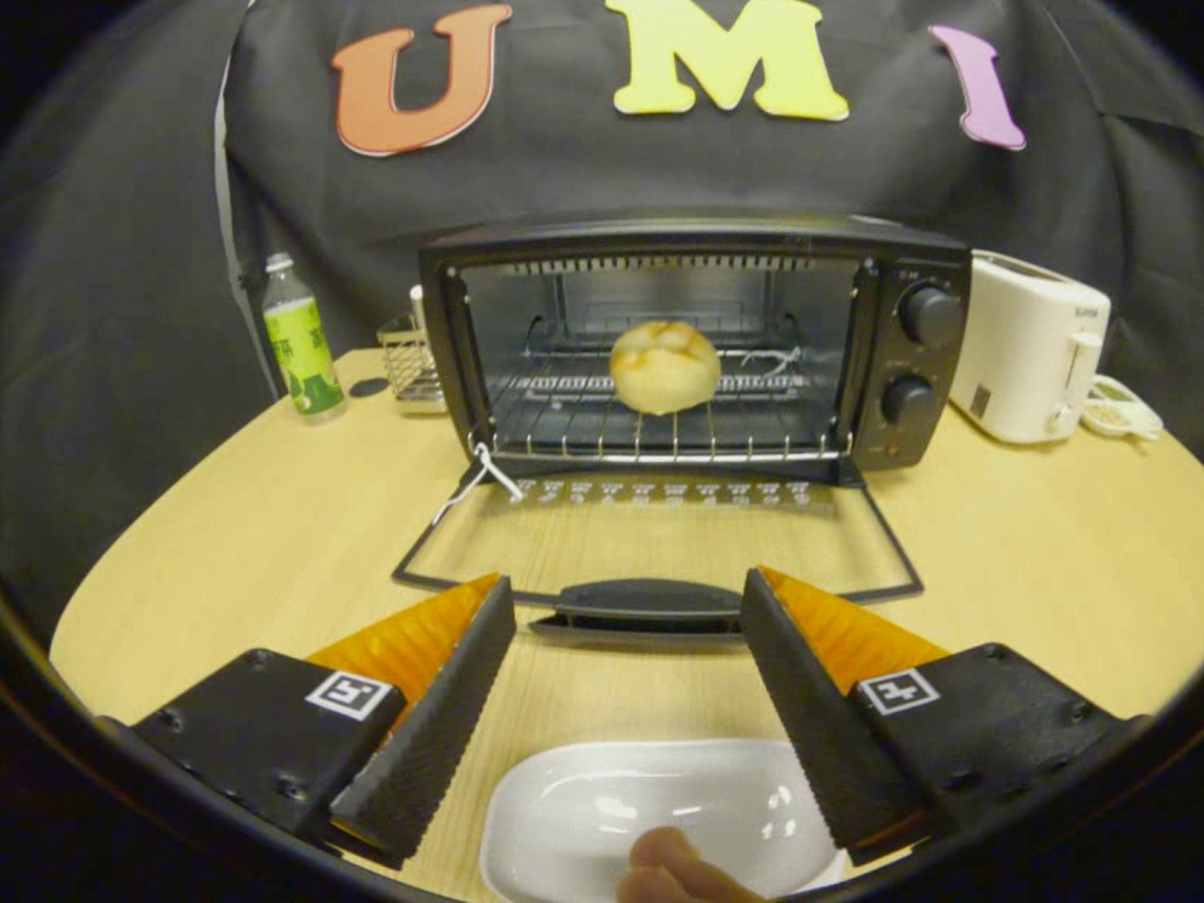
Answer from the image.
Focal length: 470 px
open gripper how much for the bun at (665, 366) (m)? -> roughly 0.066 m
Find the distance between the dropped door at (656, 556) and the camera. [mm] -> roughly 258 mm
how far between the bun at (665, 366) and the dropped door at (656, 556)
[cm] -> roughly 12.5 cm
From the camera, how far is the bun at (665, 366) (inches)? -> roughly 10.4 in
